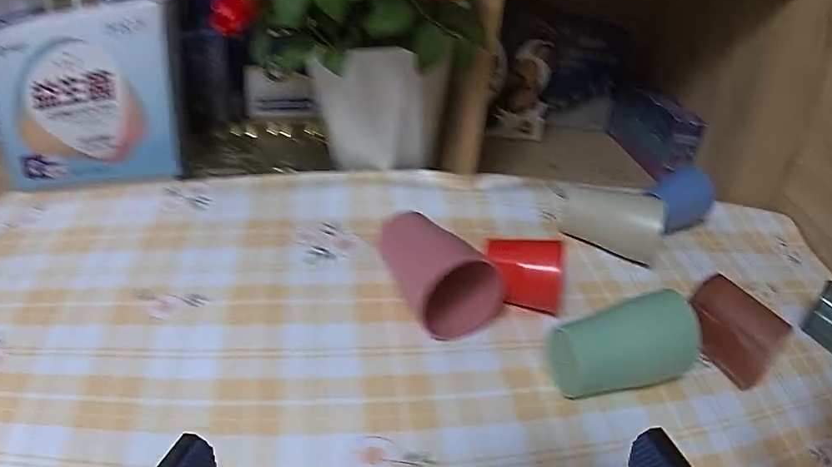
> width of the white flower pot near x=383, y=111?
5.4 inches
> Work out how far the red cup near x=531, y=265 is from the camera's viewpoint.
15.8 inches
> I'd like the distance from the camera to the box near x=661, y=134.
28.4 inches
